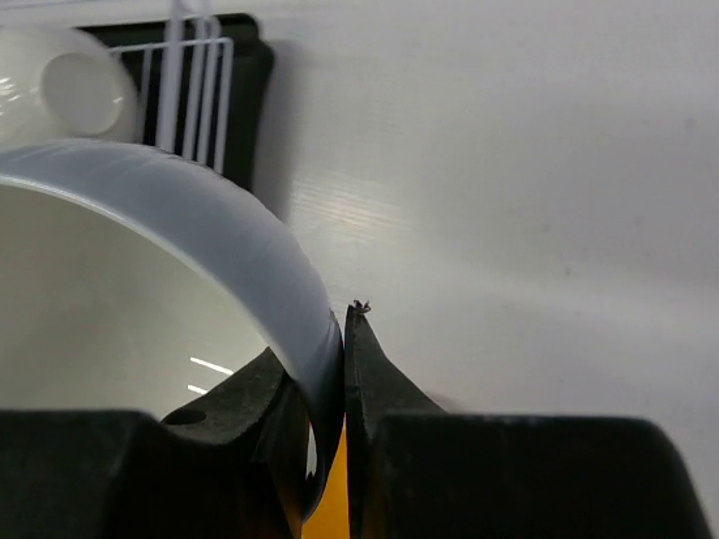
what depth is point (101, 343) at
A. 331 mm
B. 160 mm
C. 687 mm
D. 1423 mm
B
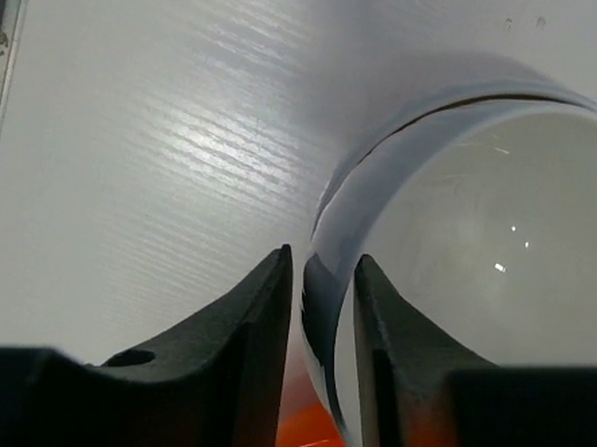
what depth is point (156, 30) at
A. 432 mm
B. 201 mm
B
